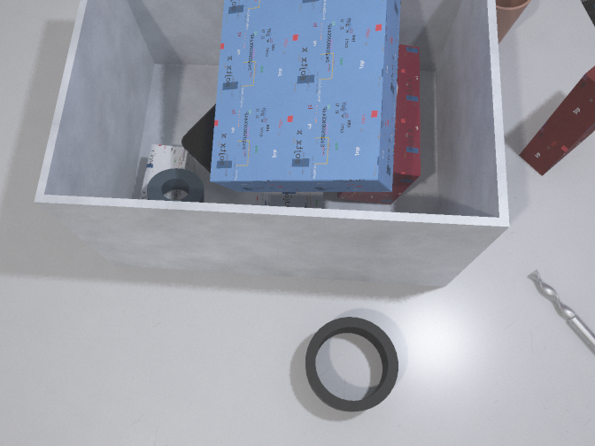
further back: the spot at x=269, y=203 or the spot at x=411, y=37 = spot at x=411, y=37
further back: the spot at x=399, y=80 or the spot at x=475, y=249 = spot at x=399, y=80
farther target (the box at x=594, y=98, the spot at x=184, y=3) = spot at x=184, y=3
Distance (the box at x=594, y=98, the spot at x=411, y=37) (mm) = 227
the spot at x=581, y=92 distance from viewpoint (mm) = 572
the spot at x=106, y=252 depth value (mm) = 624
Distance (the spot at x=475, y=249, the spot at x=184, y=3) (mm) = 431
